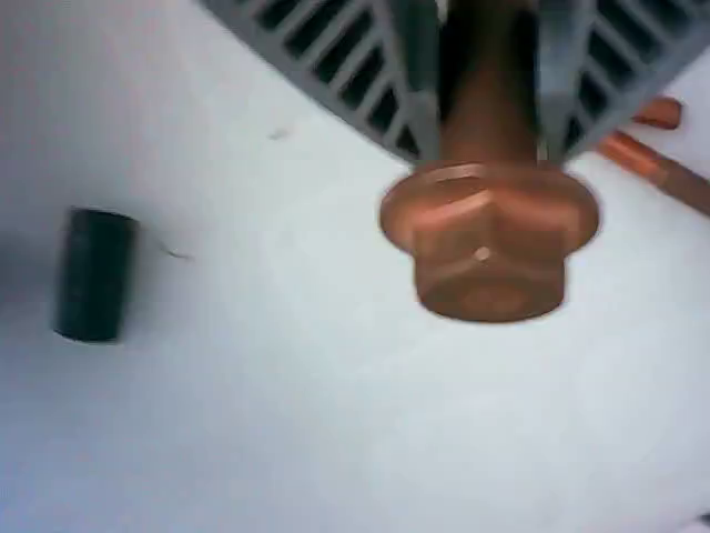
Input: Estimate the camera's range to the point at 208,418.
Output: 30.4cm
Input: How far away from the viewer does the point at 387,415 sit?
Output: 30.3cm
Input: Would you say the point at 204,278 lies more than 14cm from where the camera is? True or false?
Output: true
Input: how far between the point at 123,311 and the point at 204,278
Output: 5.1cm
Input: Looking at this photo, what's the depth of the point at 205,279?
Output: 31.1cm
Input: The point at 123,311 is less than 18cm from camera, true? True or false?
Output: false
